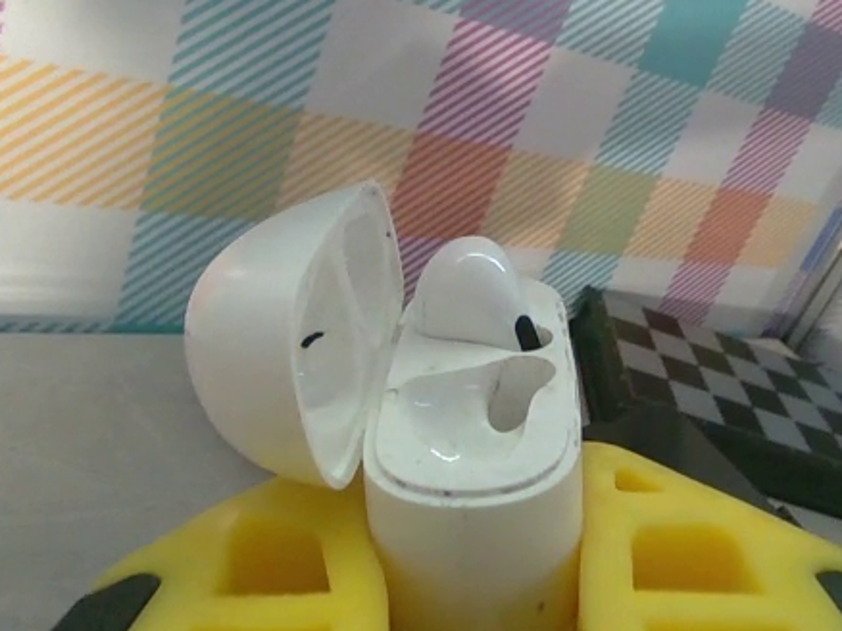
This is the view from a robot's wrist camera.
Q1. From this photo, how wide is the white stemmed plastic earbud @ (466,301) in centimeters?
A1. 1.2 centimetres

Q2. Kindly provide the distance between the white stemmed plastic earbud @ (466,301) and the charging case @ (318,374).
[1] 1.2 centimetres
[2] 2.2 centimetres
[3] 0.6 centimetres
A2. [2]

